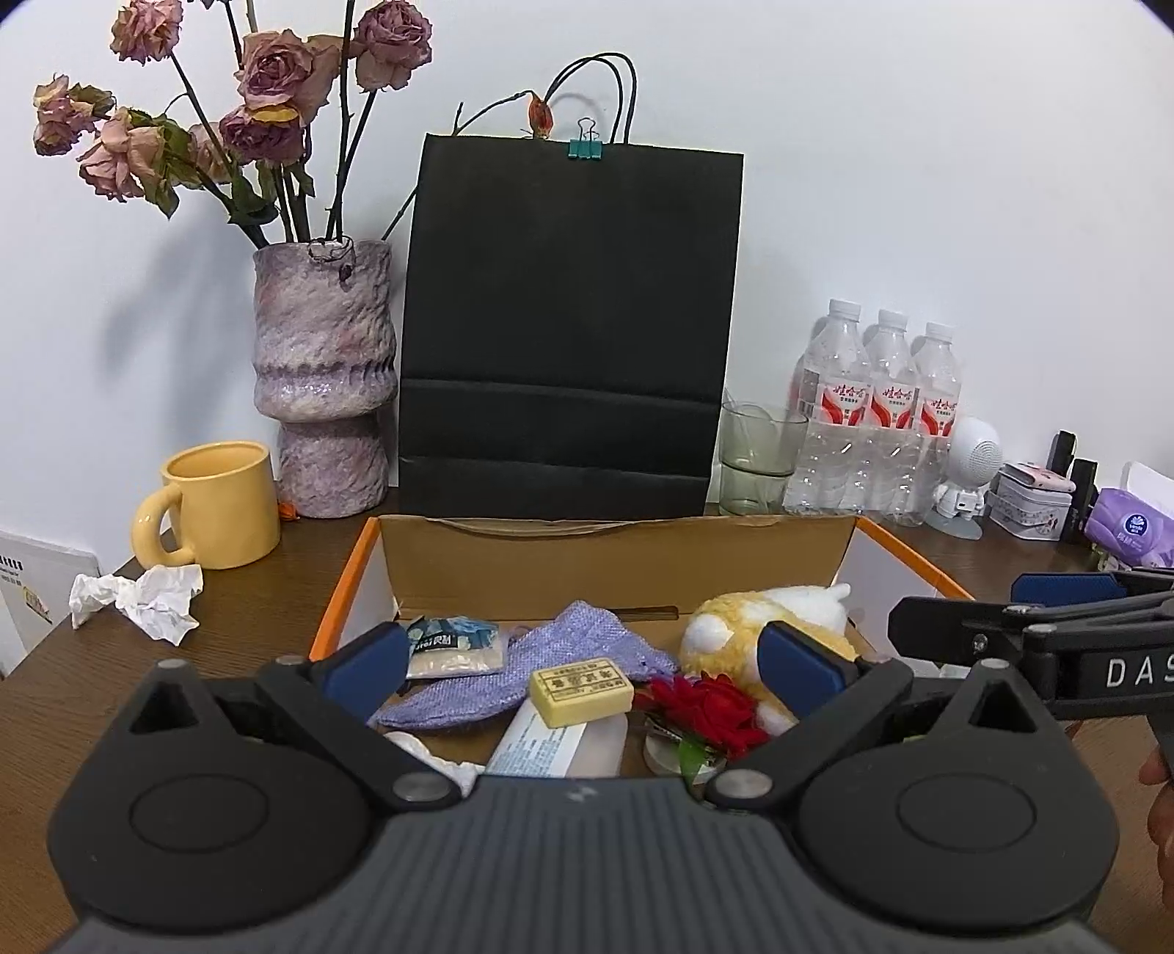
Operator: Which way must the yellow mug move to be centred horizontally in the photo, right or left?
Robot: right
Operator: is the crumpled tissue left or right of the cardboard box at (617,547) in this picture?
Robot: left
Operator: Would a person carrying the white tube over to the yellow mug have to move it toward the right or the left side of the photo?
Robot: left
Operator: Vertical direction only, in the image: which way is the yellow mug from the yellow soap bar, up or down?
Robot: up
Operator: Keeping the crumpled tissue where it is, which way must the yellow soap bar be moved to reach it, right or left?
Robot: left
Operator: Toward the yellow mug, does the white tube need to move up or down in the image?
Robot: up
